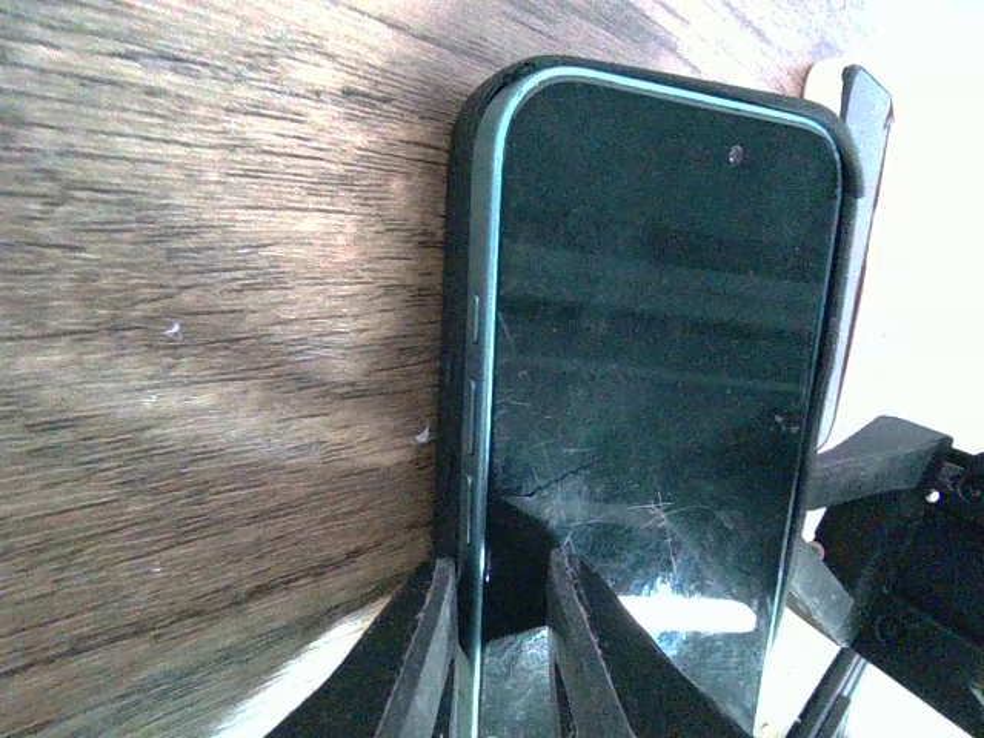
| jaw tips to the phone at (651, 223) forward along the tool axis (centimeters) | 2.0 |
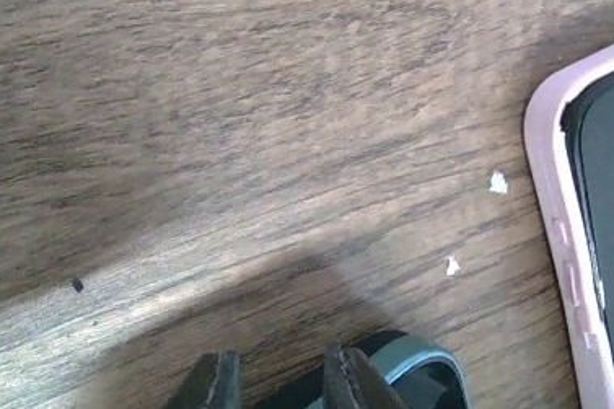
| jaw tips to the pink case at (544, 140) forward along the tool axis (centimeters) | 6.3 |
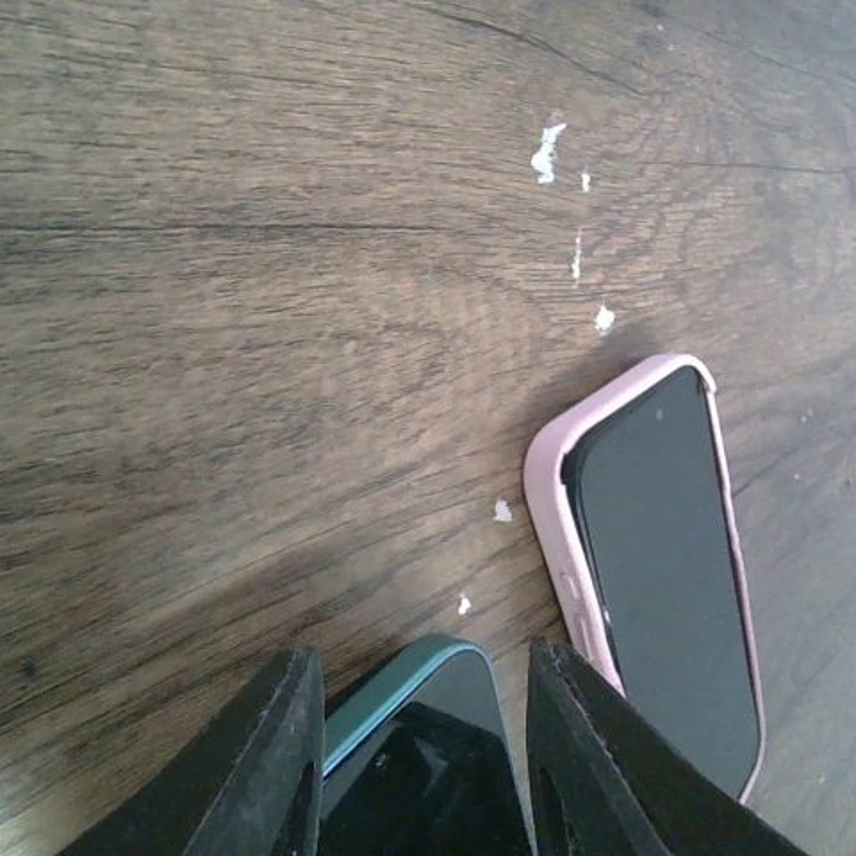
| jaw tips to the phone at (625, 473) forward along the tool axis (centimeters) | 8.0 |
